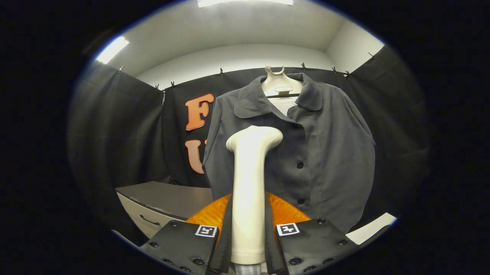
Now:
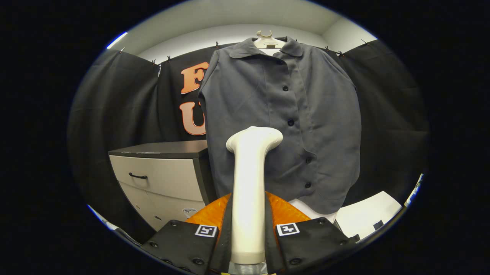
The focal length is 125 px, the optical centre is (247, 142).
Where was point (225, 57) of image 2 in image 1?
[229, 113]
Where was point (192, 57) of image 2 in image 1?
[196, 87]
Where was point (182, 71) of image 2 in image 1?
[186, 103]
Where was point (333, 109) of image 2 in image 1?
[348, 179]
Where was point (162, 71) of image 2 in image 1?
[166, 99]
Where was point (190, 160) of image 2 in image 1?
hidden
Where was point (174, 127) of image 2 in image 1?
[180, 163]
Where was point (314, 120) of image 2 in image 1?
[326, 196]
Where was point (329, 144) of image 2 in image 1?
[336, 214]
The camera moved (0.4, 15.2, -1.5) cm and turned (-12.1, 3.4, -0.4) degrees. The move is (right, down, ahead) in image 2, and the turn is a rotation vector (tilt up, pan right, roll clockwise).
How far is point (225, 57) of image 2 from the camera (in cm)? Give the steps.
Match in image 1: (229, 113)
Lens distortion: too large to triangulate
Depth ~ 28.9 cm
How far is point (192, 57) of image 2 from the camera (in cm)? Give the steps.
Match in image 1: (196, 87)
Lens distortion: too large to triangulate
Depth ~ 86.7 cm
